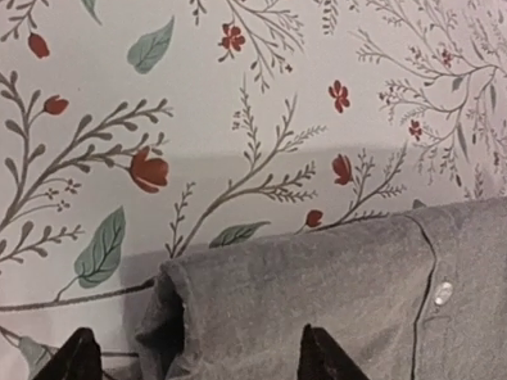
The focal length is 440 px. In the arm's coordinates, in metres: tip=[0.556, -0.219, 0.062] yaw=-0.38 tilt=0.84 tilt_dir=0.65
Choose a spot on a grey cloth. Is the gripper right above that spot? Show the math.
Grey cloth: pixel (230, 311)
Where the gripper would land: (115, 307)
Offset right in the image ≈ 0.025 m
Offset up in the image ≈ 0.003 m
Image right, in the arm's axes = (cos(yaw), sin(yaw)) = (cos(-0.38), sin(-0.38)) = (0.929, -0.371)
Image up, in the arm's axes = (-sin(yaw), cos(yaw)) = (0.371, 0.929)
Move = offset right · image right + offset up · image up = 0.025 · (0.929, -0.371) + 0.003 · (0.371, 0.929) = (0.024, -0.006) m
New position = tip + move = (0.556, -0.219) + (0.024, -0.006) = (0.580, -0.225) m
Distance to move = √(0.024² + (-0.006)²) = 0.025 m
Lined up (within 0.02 m)? 0.025 ≥ 0.02, so no
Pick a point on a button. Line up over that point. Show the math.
Button: pixel (443, 293)
Where the gripper would land: (115, 307)
Offset right in the image ≈ 0.146 m
Offset up in the image ≈ -0.006 m (as if seen from straight overhead; perspective puts the point's pixel above the landing spot)
Image right, in the arm's axes = (cos(yaw), sin(yaw)) = (cos(-0.38), sin(-0.38)) = (0.929, -0.371)
Image up, in the arm's axes = (-sin(yaw), cos(yaw)) = (0.371, 0.929)
Move = offset right · image right + offset up · image up = 0.146 · (0.929, -0.371) + (-0.006) · (0.371, 0.929) = (0.133, -0.060) m
New position = tip + move = (0.556, -0.219) + (0.133, -0.060) = (0.689, -0.279) m
Distance to move = √(0.133² + (-0.060)²) = 0.146 m
Lined up before moving (within 0.02 m)? 0.146 ≥ 0.02, so no
